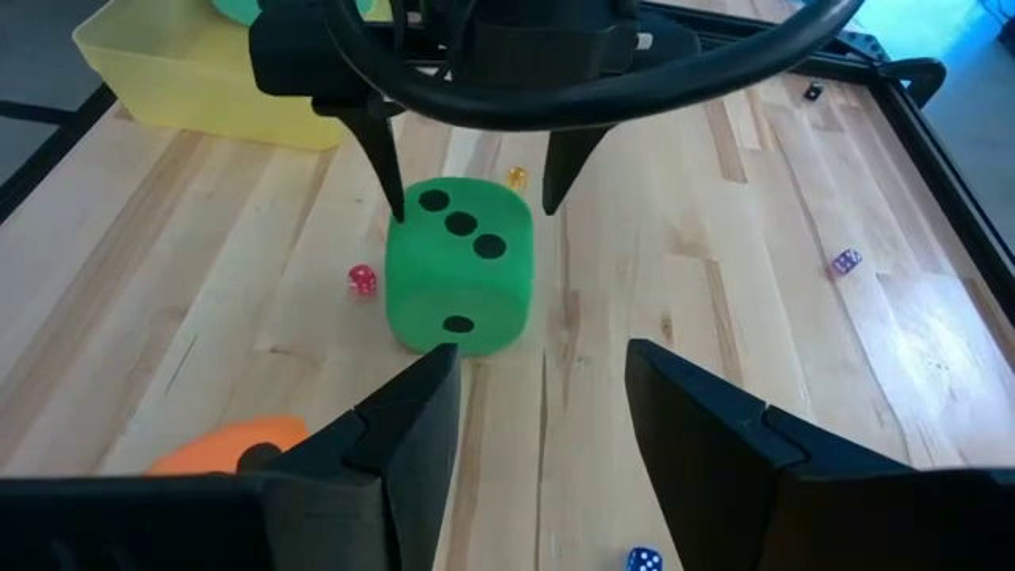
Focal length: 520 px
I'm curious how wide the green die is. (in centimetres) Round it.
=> Best guess: 8 cm.
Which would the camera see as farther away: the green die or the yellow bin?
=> It would be the yellow bin.
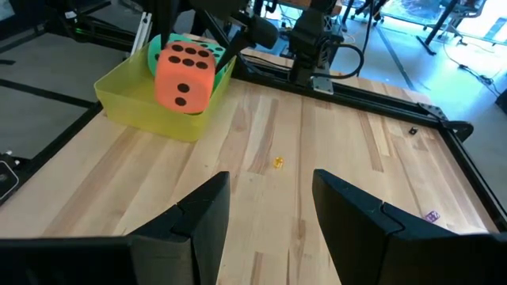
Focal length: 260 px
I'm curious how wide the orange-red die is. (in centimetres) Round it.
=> Best guess: 8 cm.
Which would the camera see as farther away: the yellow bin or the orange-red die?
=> It would be the yellow bin.
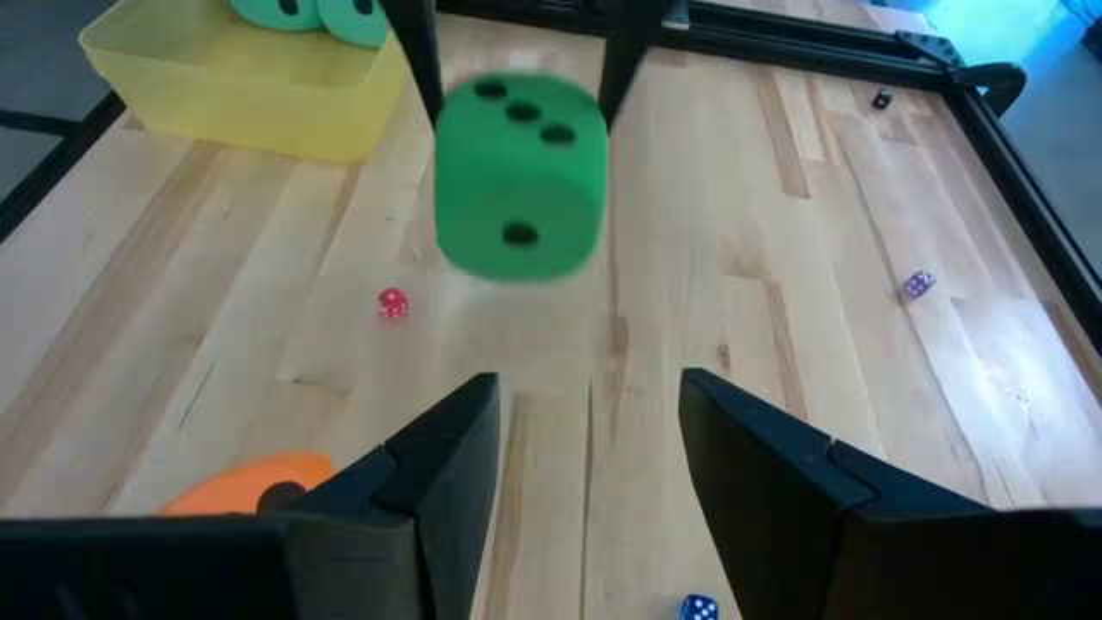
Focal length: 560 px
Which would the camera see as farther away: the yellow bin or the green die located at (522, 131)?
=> It would be the yellow bin.
